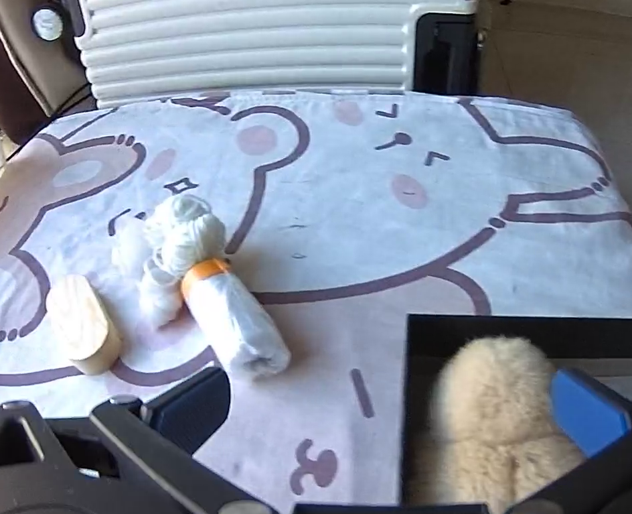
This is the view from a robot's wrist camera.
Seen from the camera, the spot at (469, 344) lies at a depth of 10 inches.
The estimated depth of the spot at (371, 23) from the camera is 19 inches.
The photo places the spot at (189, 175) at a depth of 19 inches.
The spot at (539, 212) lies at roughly 16 inches from the camera.
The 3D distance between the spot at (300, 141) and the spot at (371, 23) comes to 6 inches.
